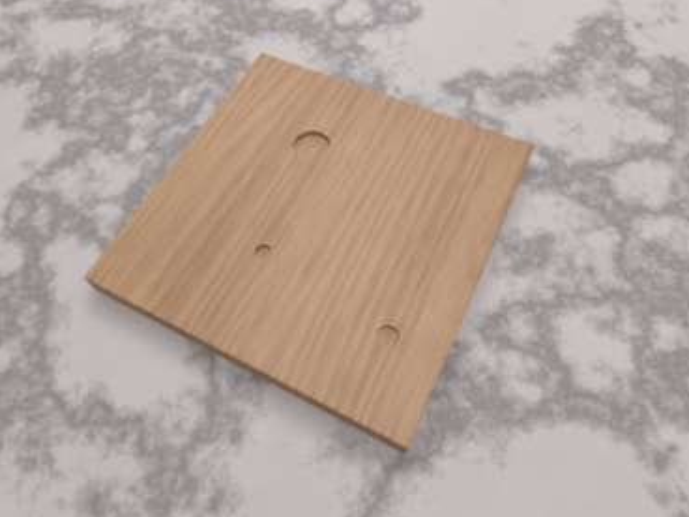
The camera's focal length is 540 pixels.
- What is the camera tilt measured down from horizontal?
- 63°
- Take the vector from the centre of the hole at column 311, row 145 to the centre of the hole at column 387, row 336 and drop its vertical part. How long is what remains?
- 12 centimeters
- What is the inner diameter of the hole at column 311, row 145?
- 2 centimeters
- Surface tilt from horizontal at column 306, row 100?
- 0°
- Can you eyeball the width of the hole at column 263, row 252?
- 1 centimeter
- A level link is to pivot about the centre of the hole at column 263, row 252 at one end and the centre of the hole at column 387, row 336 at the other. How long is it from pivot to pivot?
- 8 centimeters
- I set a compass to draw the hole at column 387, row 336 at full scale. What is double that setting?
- 1 centimeter
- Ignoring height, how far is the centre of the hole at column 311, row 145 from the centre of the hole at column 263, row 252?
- 7 centimeters
